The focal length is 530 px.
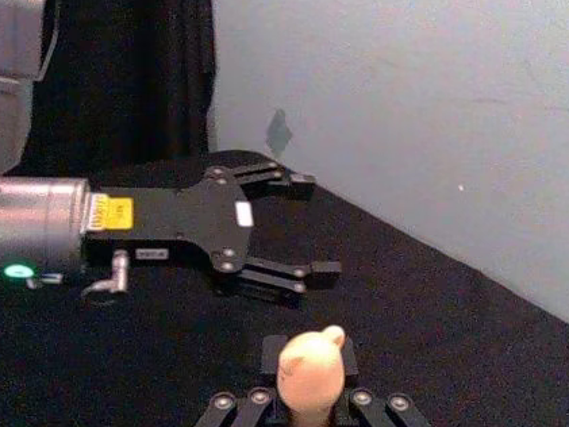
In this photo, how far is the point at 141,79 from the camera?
90.5 centimetres

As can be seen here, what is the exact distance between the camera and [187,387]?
38.7cm

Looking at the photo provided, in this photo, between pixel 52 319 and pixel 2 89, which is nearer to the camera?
pixel 2 89

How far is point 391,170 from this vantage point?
0.616m

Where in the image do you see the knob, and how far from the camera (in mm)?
[311, 368], 137 mm

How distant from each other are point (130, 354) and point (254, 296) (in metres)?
0.154

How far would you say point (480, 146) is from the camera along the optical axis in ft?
1.657

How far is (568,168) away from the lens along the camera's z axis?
0.439 meters

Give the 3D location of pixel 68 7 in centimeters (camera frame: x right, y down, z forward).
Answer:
(-33.6, -32.1, 80.4)

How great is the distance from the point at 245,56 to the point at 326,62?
207 mm

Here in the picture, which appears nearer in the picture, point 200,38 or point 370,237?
point 370,237

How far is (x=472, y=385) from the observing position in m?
0.391

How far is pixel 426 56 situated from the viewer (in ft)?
1.750

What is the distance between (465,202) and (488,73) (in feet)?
0.424

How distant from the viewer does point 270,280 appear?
0.304 metres

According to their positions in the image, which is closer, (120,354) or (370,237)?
(120,354)

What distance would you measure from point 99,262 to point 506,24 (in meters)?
0.385

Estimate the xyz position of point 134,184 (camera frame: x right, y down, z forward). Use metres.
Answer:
(-0.204, -0.040, 0.722)
